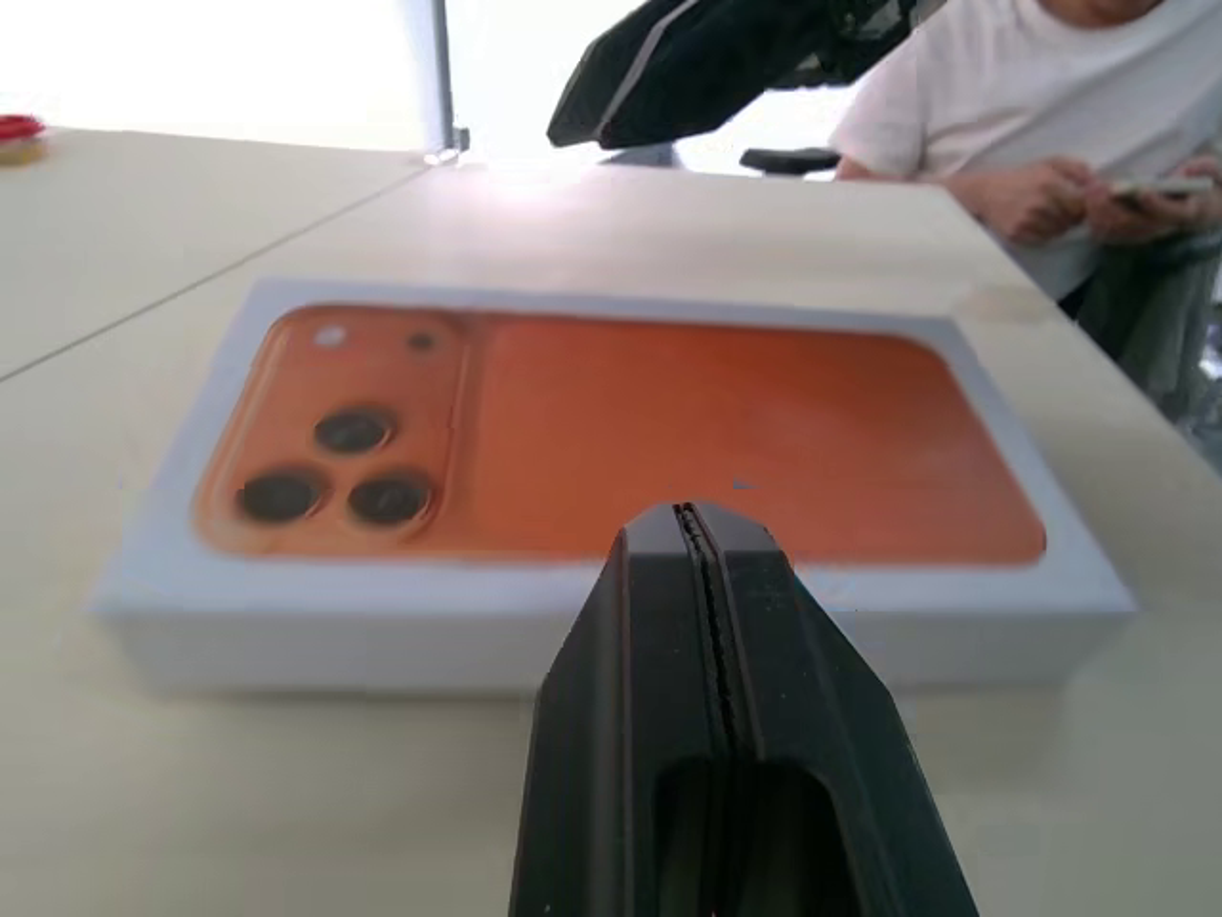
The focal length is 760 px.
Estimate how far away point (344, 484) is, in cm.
15.3
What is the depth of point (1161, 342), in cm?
88.0
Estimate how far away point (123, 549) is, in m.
0.14
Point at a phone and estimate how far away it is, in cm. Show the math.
Position in the image: (396, 434)
Edge pixels: (225, 428), (993, 445)
Apparent size = √((993 − 225)² + (445 − 428)²) = 768 px
True size ≈ 18.1 cm
Distance from the camera = focal length × true size ÷ apparent size = 760 × 18.1 ÷ 768 = 17.9 cm
